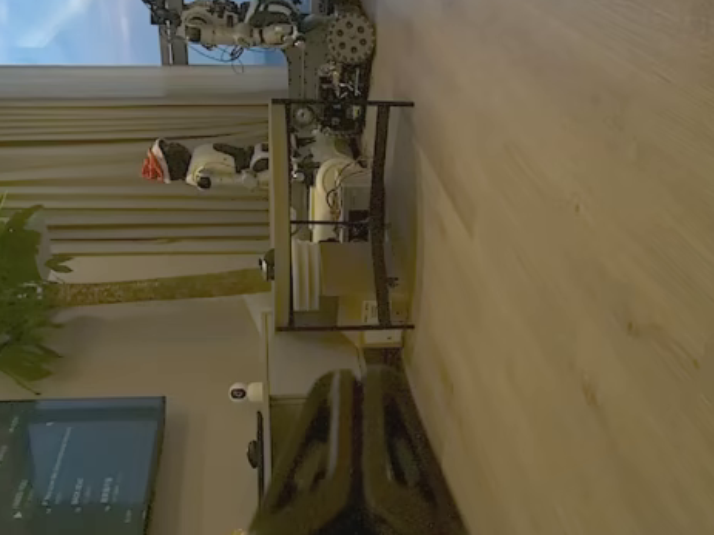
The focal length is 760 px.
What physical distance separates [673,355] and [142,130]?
3.434 meters

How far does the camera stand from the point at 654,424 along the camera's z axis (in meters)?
1.014

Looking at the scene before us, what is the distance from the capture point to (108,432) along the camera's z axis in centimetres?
287.3

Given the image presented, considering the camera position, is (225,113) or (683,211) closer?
(683,211)

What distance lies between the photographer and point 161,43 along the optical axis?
13.081 feet

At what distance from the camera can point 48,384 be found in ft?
10.603

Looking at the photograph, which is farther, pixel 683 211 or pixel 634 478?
pixel 634 478

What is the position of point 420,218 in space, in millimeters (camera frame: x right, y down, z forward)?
(204, -153, 2480)

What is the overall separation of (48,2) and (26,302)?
4.982 feet

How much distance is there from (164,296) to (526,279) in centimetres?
214.1

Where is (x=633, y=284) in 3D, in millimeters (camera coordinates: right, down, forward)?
(377, 25, 1058)

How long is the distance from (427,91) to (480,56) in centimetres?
56.7

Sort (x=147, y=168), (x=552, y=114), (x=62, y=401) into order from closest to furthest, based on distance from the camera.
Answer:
(x=552, y=114) < (x=62, y=401) < (x=147, y=168)

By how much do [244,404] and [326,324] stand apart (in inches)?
26.98

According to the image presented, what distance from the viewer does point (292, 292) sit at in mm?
2528

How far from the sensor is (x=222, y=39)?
3.414 meters

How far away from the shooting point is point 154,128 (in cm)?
394.9

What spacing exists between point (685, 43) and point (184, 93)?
329.5cm

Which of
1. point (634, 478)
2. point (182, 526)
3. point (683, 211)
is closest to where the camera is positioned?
point (683, 211)

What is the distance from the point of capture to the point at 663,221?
0.975m

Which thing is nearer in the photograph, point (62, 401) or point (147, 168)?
point (62, 401)

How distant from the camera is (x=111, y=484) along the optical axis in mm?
2652

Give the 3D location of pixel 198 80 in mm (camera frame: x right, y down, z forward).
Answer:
(-794, -930, 3876)
